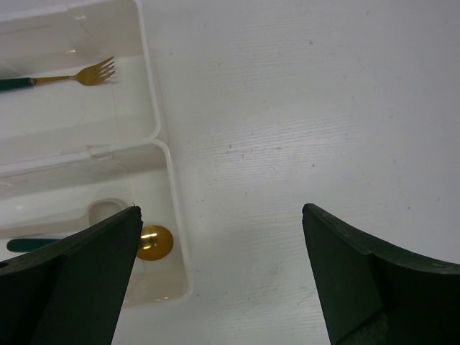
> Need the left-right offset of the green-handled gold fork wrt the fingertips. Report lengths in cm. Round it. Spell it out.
Left sixteen centimetres
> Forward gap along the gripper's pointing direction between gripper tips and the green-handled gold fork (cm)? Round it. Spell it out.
Twenty-three centimetres
